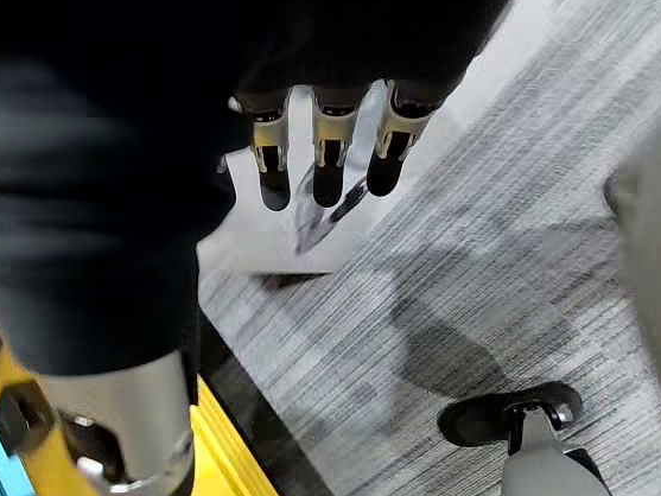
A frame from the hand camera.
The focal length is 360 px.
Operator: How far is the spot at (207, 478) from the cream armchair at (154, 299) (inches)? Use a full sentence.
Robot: I can't spot any cream armchair.
